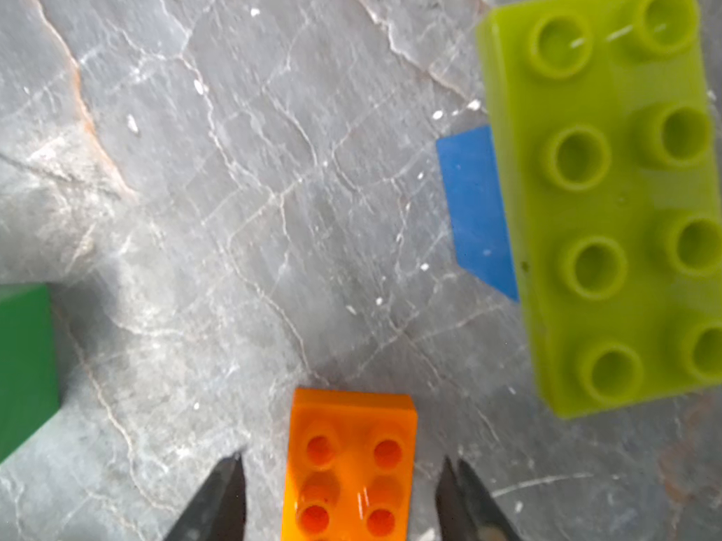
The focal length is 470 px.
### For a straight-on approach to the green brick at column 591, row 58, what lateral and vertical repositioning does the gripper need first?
Jog 3.6 cm to the right and 7.6 cm up.

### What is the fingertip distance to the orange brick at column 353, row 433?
Something like 1.8 cm.

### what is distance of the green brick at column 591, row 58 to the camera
Looks like 7.1 cm.

